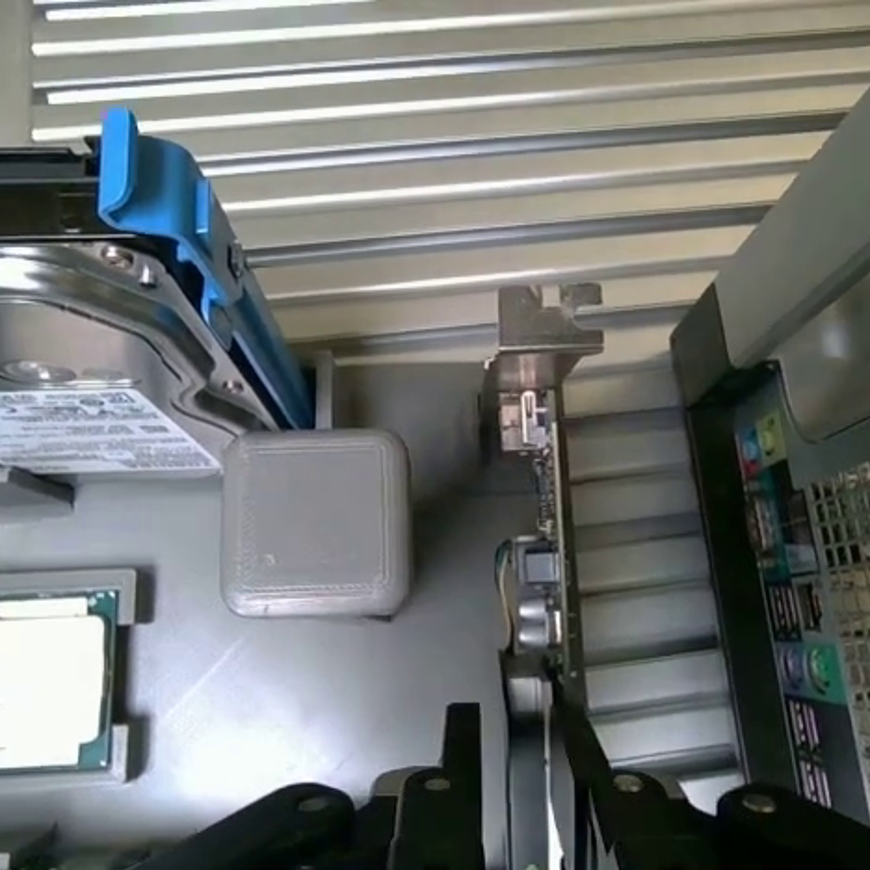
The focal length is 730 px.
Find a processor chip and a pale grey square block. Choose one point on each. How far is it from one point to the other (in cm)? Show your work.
Processor chip: pixel (34, 677), depth ≈ 21.9 cm
Pale grey square block: pixel (316, 521), depth ≈ 10.7 cm
Gap in the image plane ≈ 12.2 cm
Depth gap = 21.9 − 10.7 = 11.2 cm
Total distance = √(gap in the image plane² + depth gap²) = √(12.2² + 11.2²) = 16.6 cm
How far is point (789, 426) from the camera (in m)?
0.21
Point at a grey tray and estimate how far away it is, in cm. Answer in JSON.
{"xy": [244, 727], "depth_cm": 23.0}
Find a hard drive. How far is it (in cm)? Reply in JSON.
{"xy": [38, 354], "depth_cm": 13.1}
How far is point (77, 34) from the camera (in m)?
0.30
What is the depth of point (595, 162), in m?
0.29
